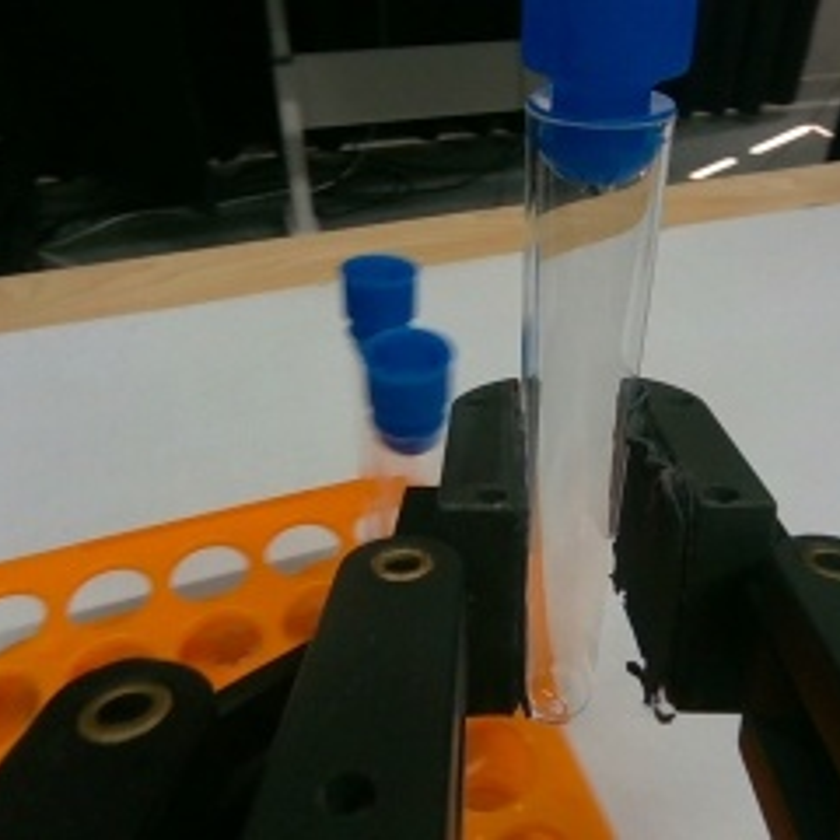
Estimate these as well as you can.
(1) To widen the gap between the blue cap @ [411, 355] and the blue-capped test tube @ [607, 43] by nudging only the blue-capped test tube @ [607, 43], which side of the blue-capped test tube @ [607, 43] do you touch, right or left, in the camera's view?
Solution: left
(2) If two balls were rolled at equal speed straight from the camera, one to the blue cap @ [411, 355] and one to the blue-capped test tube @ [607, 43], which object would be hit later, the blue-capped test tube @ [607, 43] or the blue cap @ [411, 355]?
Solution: the blue cap
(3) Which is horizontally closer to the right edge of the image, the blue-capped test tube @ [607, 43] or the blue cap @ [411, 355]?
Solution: the blue-capped test tube
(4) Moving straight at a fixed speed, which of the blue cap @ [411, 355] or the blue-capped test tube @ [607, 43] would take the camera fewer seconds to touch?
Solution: the blue-capped test tube
